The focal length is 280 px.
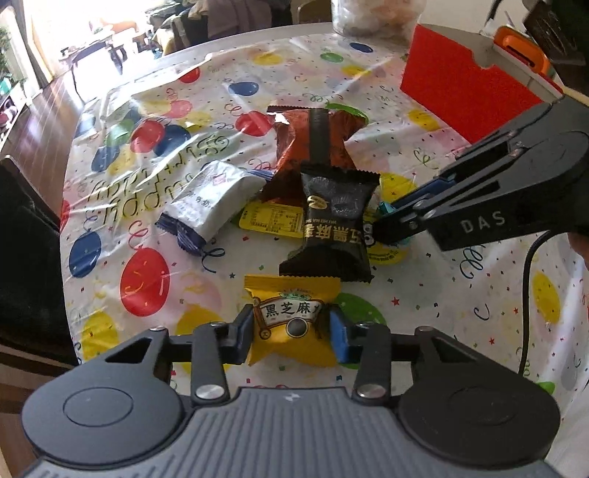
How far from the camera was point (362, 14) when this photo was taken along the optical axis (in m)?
0.39

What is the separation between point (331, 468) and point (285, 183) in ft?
0.59

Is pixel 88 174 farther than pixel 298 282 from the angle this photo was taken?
Yes

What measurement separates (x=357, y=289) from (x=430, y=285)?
5.7 cm

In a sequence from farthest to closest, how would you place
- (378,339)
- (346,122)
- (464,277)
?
(346,122)
(464,277)
(378,339)

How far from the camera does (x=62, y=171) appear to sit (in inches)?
54.76

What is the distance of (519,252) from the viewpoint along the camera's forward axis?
7.66 inches

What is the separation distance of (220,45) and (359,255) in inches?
19.93

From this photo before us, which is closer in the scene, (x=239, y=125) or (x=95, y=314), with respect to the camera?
(x=95, y=314)

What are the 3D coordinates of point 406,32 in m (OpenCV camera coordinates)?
(0.245, -0.454, 0.420)

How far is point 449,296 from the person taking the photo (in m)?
0.18

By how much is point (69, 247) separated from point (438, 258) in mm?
316

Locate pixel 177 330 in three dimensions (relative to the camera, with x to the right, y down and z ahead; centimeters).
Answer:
(-7.4, 5.5, 16.2)

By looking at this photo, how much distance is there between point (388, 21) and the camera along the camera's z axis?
400mm

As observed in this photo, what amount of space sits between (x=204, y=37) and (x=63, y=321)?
1.82 metres

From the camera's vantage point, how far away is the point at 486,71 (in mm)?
199

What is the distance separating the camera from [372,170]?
0.777 ft

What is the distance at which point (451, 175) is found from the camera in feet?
0.49

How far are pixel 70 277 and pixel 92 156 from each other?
0.529 feet

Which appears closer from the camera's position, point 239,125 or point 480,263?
point 480,263

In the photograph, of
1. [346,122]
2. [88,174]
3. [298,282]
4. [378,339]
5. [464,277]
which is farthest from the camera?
[88,174]

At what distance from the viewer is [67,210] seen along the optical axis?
0.21 meters

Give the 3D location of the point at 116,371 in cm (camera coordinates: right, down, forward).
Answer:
(-4.9, 3.5, 6.0)
